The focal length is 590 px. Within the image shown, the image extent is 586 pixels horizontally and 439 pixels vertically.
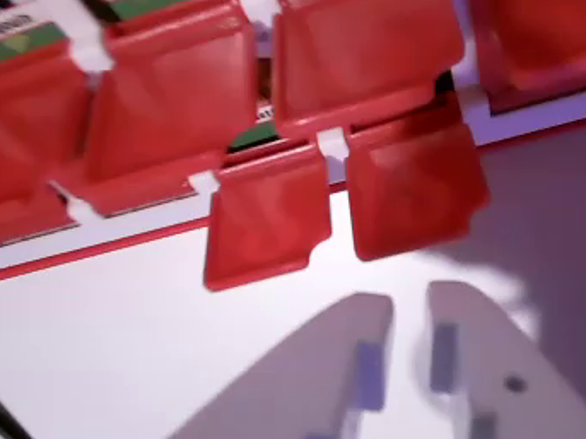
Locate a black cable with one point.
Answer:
(11, 436)

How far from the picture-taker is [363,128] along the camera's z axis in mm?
128

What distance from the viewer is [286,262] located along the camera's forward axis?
115 mm

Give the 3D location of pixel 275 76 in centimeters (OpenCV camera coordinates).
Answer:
(-0.2, -2.1, 8.6)

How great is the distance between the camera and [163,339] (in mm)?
172

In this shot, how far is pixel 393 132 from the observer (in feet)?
0.41

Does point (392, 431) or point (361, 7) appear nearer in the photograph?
point (361, 7)

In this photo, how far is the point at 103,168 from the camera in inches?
3.61

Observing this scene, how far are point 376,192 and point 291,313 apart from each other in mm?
56

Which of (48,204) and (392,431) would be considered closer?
(48,204)

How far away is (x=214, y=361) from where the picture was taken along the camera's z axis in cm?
17.0

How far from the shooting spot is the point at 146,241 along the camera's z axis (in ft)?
0.53

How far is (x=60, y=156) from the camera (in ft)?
0.32

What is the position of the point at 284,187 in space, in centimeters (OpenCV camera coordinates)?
(-0.2, -0.7, 12.9)

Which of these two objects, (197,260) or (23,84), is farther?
(197,260)

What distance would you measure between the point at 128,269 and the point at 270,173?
0.194ft

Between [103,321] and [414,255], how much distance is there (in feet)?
0.30

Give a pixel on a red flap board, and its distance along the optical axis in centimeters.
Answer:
(2, 214), 9.4 centimeters

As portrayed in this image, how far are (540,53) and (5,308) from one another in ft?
0.54
